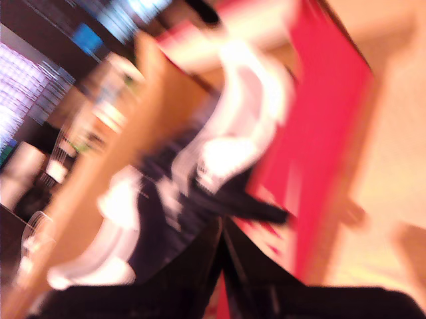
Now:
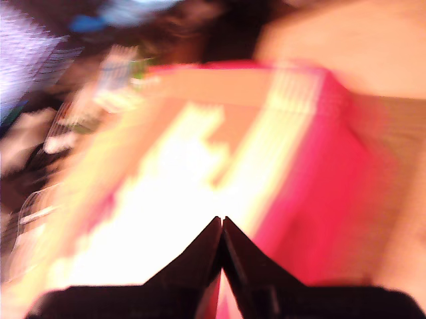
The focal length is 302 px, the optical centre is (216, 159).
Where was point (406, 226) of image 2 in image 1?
[360, 96]
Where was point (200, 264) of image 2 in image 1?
on the gripper
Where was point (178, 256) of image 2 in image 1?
on the gripper
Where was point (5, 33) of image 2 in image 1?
out of view
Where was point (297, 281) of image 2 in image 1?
on the gripper
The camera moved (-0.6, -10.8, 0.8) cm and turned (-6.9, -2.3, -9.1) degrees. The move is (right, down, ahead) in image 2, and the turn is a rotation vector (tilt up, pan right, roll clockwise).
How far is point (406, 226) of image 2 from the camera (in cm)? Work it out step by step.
In image 1: (360, 96)
Lens distortion: small
With the camera's turn undone = (360, 96) rotated by (6.9, 2.3, 9.1) degrees = (391, 81)
Disparity in y = 81 − 226 = -145 px
Pixels from centre = 81 − 159 = -78 px
Depth = (focal length × move down − pixels from centre × move ahead) / disparity = (302 × (-10.8) − (-78) × 0.8) / (-145) = (-3261.6 − (-62.4)) / (-145) = -3199.2 / (-145) = 22.1 cm
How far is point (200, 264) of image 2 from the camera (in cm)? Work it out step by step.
In image 1: it moves with the camera, so can't triangulate
Depth ≈ 8.8 cm
